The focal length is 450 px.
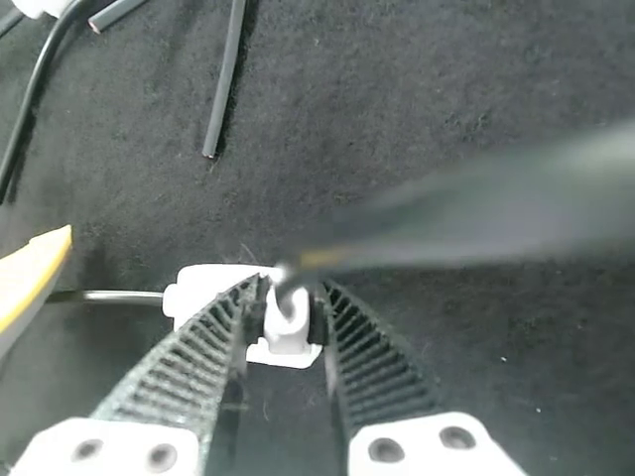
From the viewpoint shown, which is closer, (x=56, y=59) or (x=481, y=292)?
(x=481, y=292)

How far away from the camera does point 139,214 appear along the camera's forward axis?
172 mm

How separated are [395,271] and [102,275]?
0.114m

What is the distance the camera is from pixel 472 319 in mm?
137

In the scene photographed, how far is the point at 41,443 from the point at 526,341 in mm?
123

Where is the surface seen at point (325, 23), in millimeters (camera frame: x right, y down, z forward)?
(5, -69, 149)

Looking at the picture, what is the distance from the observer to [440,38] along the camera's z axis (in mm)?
138

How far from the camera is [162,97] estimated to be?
6.61 inches

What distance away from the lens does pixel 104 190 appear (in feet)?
0.580

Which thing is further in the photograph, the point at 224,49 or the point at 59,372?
the point at 59,372

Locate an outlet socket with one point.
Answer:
(203, 282)

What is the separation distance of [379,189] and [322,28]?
0.057 meters

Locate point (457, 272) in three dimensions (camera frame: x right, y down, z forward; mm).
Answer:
(45, 12, 138)

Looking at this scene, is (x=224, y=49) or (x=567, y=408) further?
(x=224, y=49)

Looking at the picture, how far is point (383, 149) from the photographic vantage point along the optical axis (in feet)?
0.473

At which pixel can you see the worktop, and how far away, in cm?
(446, 149), 13.8 cm

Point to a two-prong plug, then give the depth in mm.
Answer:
(286, 325), 119 mm

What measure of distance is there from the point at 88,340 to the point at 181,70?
0.111m

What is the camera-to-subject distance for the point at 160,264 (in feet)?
0.556

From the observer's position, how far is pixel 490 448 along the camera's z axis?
0.075m
